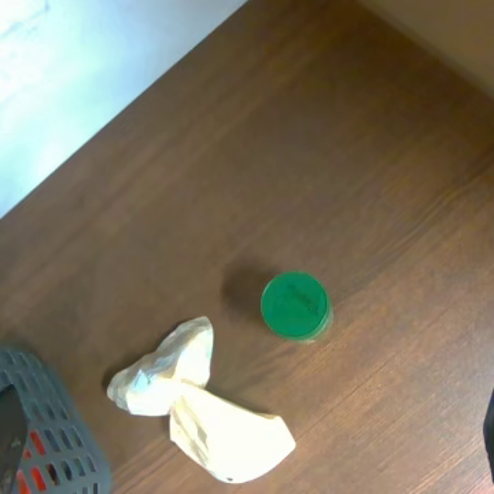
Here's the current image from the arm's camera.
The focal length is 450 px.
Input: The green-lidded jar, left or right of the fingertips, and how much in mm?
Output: 33 millimeters to the right
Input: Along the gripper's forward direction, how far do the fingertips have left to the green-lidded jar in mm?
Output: 302 millimeters
